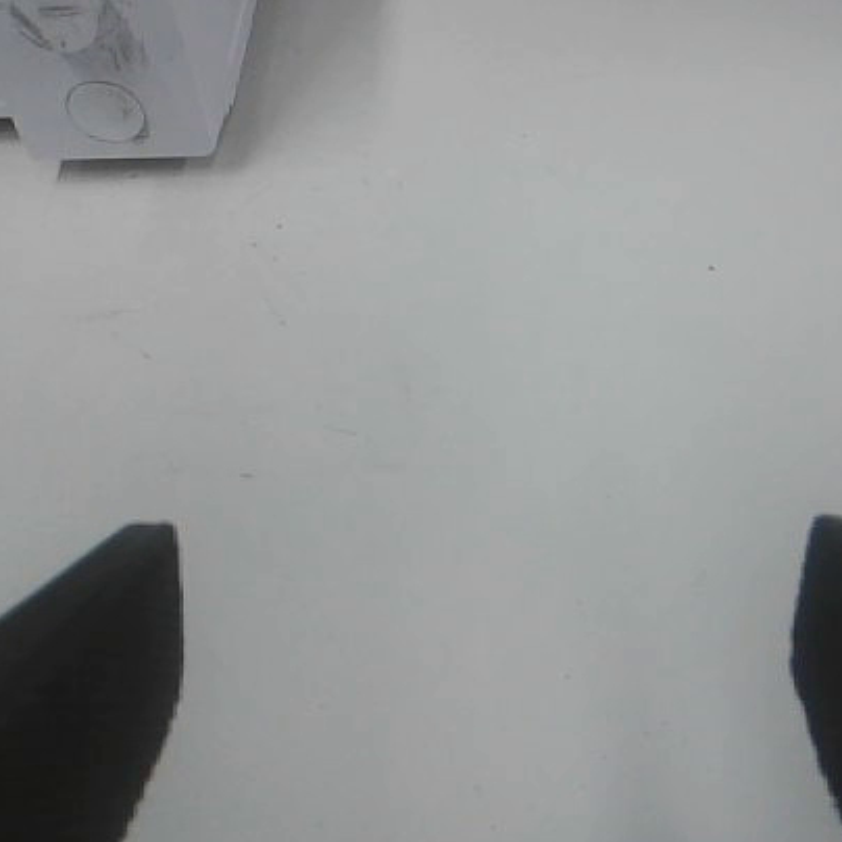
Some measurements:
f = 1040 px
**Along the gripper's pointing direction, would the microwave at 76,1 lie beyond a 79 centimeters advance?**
No

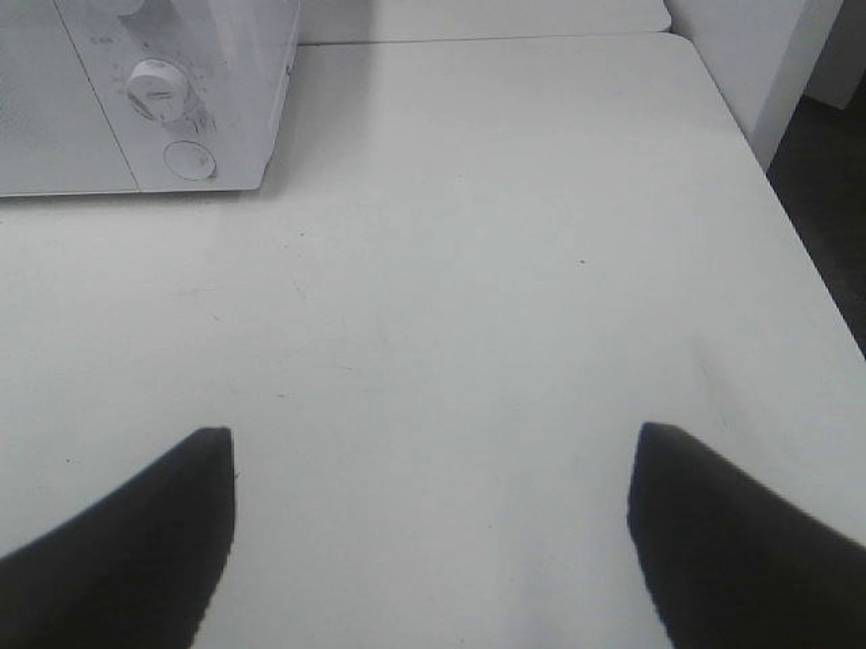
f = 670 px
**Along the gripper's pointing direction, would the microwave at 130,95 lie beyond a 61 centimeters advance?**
No

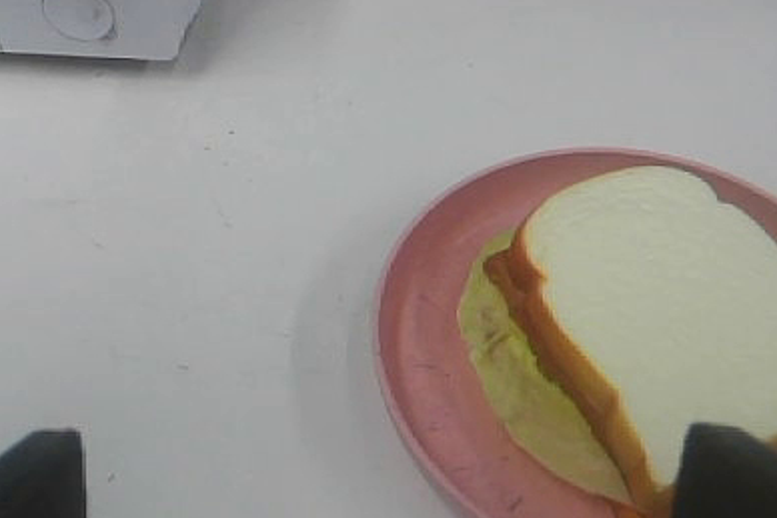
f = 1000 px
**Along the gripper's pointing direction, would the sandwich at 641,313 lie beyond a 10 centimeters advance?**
Yes

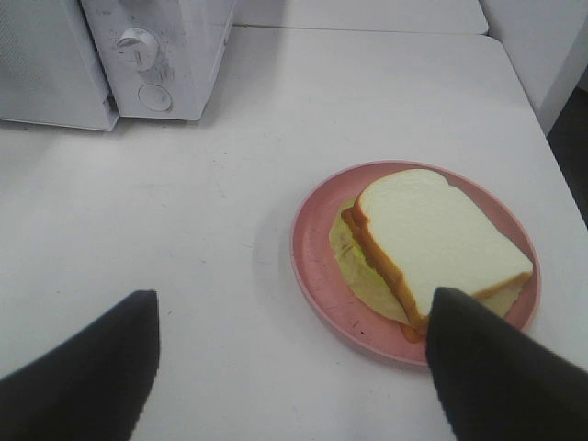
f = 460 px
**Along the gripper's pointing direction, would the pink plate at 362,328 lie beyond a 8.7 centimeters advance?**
Yes

